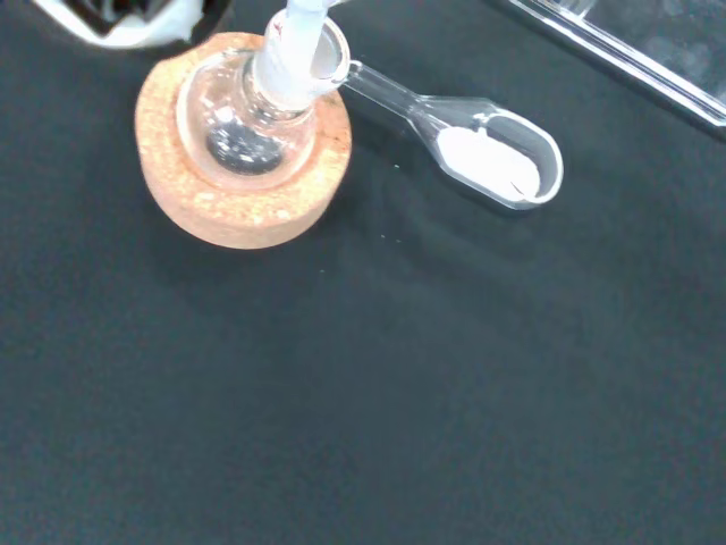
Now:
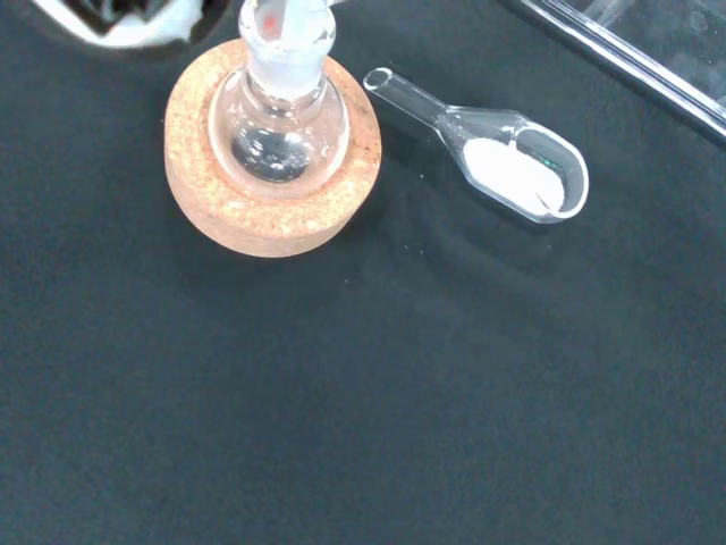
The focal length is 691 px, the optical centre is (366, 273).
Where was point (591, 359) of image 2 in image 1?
[572, 341]
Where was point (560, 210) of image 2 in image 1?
[536, 196]
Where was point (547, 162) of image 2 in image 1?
[520, 149]
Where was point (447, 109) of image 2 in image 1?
[418, 99]
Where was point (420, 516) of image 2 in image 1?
[401, 499]
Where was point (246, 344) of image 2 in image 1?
[224, 334]
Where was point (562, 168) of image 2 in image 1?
[535, 154]
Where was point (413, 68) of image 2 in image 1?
[386, 61]
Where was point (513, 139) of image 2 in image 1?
[482, 125]
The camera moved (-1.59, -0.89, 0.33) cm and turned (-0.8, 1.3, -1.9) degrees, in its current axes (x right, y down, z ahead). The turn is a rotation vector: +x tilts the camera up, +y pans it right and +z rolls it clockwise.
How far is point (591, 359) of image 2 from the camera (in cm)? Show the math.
Match in image 1: (572, 341)
Lens distortion: small
Corrected for the turn = (572, 341) rotated by (0.8, -1.3, 1.9) degrees = (553, 337)
Shift in x = 553 - 591 = -38 px
Pixels from centre = 553 - 366 = 187 px
Depth = (focal length * move right - pixels from centre * move ahead) / shift = (691 * (-1.59) - 187 * 0.33) / (-38) = (-1098.69 - 61.71) / (-38) = -1160.4 / (-38) = 30.5 cm
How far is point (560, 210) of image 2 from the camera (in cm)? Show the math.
Match in image 1: (536, 196)
Lens distortion: small
Corrected for the turn = (536, 196) rotated by (0.8, -1.3, 1.9) degrees = (522, 192)
Shift in x = 522 - 560 = -38 px
Pixels from centre = 522 - 366 = 156 px
Depth = (focal length * move right - pixels from centre * move ahead) / shift = (691 * (-1.59) - 156 * 0.33) / (-38) = (-1098.69 - 51.48) / (-38) = -1150.17 / (-38) = 30.3 cm
